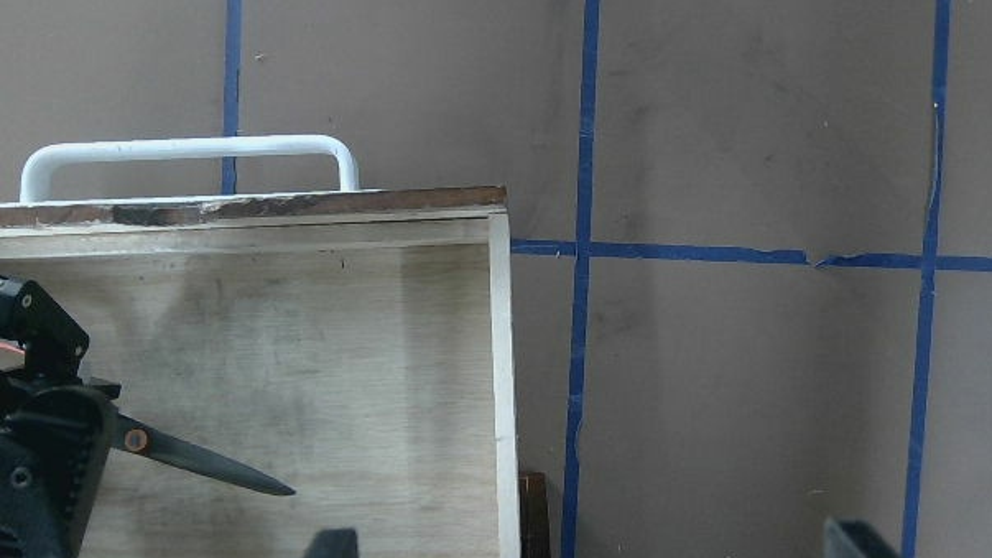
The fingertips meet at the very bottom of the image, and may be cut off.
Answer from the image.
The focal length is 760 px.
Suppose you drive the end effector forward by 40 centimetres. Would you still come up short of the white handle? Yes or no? no
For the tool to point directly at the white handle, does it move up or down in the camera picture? Per the wrist feed, pointing the jaws at the white handle needs a move up.
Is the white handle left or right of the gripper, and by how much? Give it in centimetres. The lateral shift required before the jaws line up with the white handle is 24.9 centimetres left.
